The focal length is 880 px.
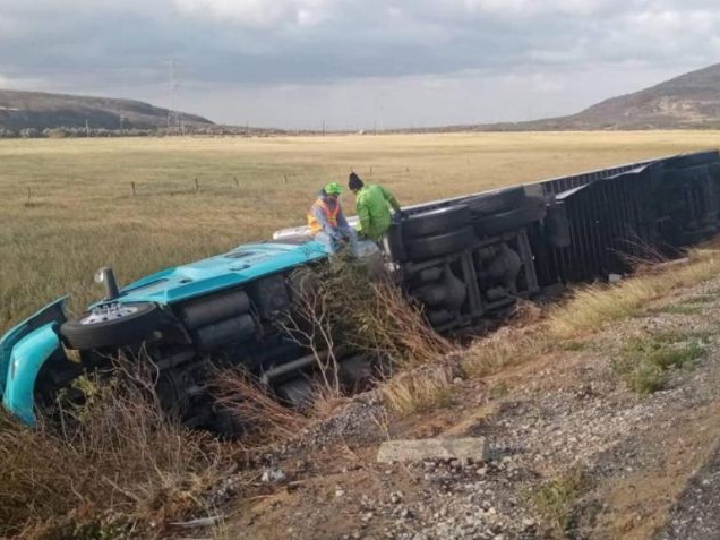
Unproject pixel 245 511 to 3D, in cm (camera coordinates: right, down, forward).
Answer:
(-60, 126, 462)

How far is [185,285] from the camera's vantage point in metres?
7.52

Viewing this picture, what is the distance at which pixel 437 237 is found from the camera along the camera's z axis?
9663 millimetres

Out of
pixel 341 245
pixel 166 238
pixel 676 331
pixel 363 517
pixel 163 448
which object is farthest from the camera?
pixel 166 238

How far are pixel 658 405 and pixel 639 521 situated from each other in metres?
1.66

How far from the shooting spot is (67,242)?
704 inches

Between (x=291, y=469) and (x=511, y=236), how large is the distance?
6371mm

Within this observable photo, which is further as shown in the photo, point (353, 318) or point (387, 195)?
point (387, 195)

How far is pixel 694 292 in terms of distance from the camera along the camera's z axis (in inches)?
359

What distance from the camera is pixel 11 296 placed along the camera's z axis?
11434 millimetres

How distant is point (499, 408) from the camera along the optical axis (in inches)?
225

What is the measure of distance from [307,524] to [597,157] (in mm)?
46260

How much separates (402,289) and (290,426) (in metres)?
3.09

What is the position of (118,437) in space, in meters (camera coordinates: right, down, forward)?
(-1.51, 1.04, 5.55)

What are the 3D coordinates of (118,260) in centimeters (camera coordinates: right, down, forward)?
(-387, -15, 1424)

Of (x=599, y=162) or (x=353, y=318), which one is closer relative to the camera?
(x=353, y=318)

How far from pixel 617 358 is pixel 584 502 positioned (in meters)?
2.56

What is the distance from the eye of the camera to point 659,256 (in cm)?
1374

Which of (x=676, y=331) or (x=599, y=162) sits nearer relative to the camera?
(x=676, y=331)

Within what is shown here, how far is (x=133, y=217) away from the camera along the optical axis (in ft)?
79.6

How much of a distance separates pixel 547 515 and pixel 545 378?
2.38 meters

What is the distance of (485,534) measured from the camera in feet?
12.7

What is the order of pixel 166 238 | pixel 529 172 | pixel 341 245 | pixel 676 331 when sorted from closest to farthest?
1. pixel 676 331
2. pixel 341 245
3. pixel 166 238
4. pixel 529 172
